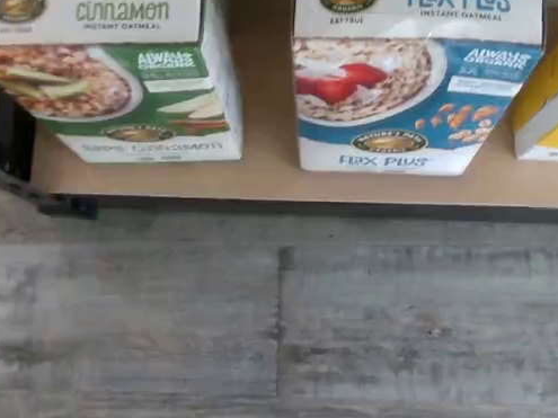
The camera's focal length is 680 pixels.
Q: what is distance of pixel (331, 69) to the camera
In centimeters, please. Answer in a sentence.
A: The range from the camera to pixel (331, 69) is 36.5 centimeters.
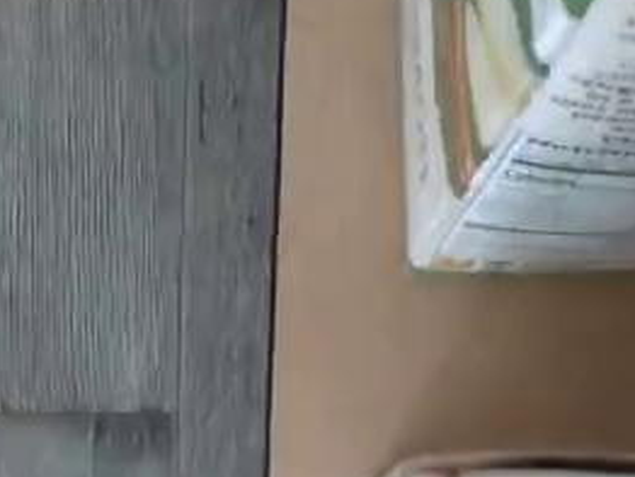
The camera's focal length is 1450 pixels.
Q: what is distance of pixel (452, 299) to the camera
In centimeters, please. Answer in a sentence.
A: The range from the camera to pixel (452, 299) is 32.1 centimeters.
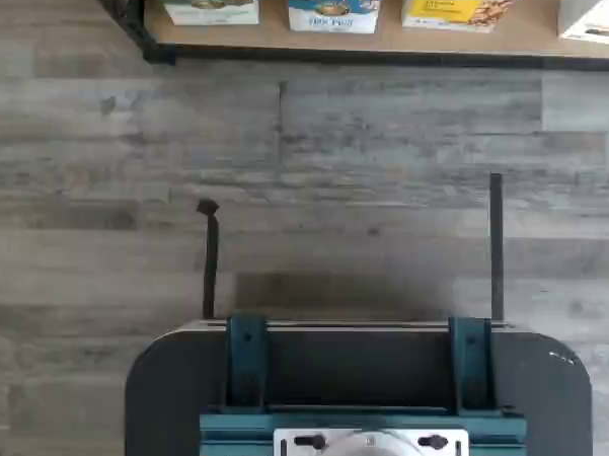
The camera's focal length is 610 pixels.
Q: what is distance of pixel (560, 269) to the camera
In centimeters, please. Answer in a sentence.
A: The range from the camera to pixel (560, 269) is 99.1 centimeters.
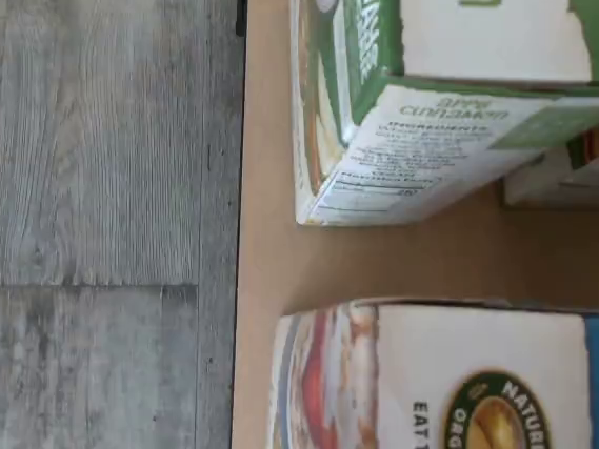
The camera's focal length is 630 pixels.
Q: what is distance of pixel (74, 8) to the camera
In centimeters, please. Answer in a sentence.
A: The range from the camera to pixel (74, 8) is 42.8 centimeters.
